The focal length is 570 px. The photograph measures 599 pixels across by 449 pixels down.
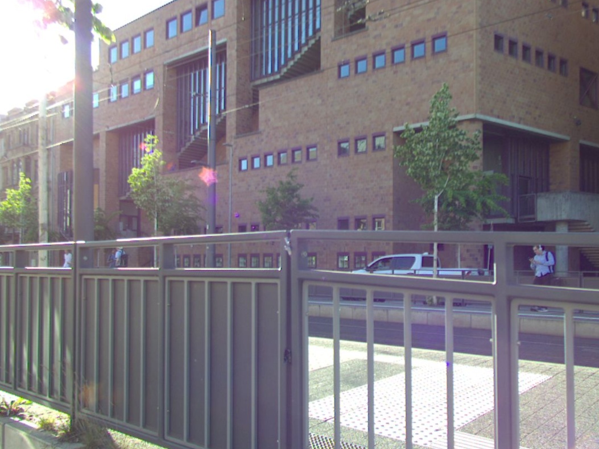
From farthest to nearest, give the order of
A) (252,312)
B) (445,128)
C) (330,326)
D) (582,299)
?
(252,312)
(445,128)
(582,299)
(330,326)

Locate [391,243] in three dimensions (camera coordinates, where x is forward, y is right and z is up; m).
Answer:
(30.45, 4.94, -1.01)

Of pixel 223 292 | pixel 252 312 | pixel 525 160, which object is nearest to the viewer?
pixel 252 312

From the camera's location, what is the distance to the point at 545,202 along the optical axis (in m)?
30.3

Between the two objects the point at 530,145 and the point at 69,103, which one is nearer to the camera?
the point at 69,103

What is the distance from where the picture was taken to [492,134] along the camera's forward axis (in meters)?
31.1

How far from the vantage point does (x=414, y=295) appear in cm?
1578

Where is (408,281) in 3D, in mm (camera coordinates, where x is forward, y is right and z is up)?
(15996, 3069, -1579)

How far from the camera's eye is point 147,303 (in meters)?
19.0

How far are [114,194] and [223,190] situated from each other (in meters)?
15.8

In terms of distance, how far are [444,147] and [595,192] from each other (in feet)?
89.7

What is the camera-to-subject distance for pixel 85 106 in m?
3.06

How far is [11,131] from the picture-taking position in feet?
206

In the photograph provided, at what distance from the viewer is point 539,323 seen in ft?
35.5

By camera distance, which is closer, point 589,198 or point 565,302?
point 565,302

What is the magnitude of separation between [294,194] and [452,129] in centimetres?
1818

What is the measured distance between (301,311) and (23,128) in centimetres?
5558

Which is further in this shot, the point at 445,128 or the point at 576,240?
the point at 576,240

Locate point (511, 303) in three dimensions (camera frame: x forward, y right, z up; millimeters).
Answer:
(14123, 5281, -1910)

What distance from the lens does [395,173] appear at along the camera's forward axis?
101 feet

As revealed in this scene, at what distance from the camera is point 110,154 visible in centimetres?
5041

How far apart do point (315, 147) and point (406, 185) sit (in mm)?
6099

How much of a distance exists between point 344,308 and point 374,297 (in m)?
3.11
